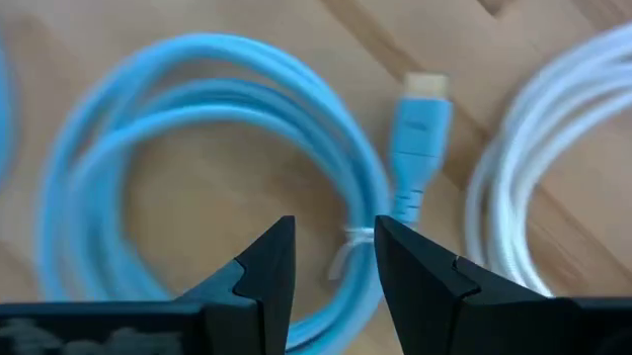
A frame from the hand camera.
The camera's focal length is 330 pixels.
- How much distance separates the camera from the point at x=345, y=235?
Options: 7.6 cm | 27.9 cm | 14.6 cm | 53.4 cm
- 14.6 cm
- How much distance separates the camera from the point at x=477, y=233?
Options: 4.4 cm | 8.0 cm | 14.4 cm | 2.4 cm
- 14.4 cm
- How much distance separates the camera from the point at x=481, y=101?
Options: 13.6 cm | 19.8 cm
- 13.6 cm
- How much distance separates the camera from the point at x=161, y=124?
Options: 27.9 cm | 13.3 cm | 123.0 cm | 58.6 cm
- 13.3 cm
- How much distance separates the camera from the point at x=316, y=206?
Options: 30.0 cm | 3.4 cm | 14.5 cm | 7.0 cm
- 14.5 cm
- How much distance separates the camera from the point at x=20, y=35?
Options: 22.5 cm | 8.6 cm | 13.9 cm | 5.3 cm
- 13.9 cm
